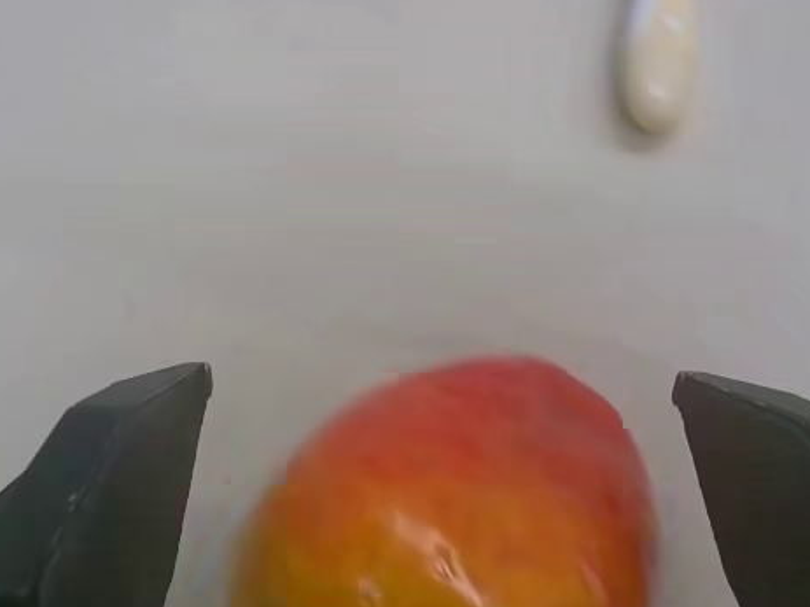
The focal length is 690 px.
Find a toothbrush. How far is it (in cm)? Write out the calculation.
Pixel: (656, 55)
Edge pixels: (627, 29), (693, 29)
Size in the image = 693 - 627 = 66 px
True size ≈ 1.5 cm
Depth = focal length * true size / size in the image = 690 * 1.5 / 66 = 15.7 cm
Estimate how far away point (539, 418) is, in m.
0.090
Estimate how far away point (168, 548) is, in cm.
7.9
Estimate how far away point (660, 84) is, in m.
0.159
